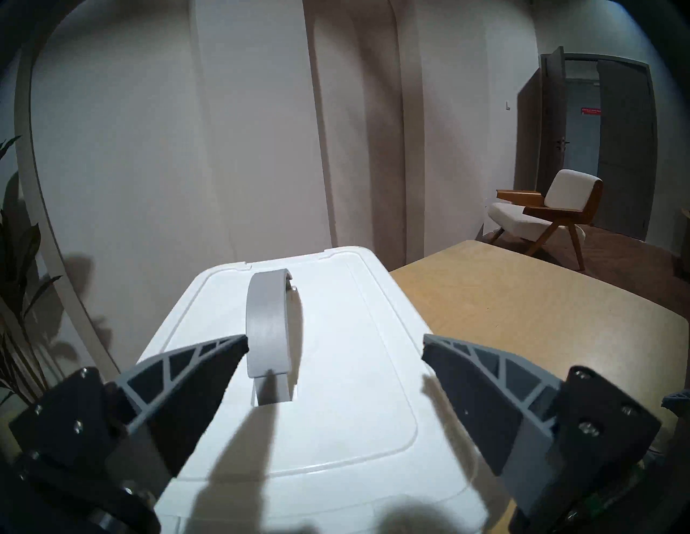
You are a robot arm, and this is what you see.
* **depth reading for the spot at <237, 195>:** 1.17 m
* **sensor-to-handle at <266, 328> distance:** 0.16 m
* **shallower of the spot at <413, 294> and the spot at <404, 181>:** the spot at <413, 294>
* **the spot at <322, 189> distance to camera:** 1.40 m
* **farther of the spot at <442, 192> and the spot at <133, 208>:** the spot at <442, 192>
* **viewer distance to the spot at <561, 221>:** 2.07 m
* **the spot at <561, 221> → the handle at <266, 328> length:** 2.79 m
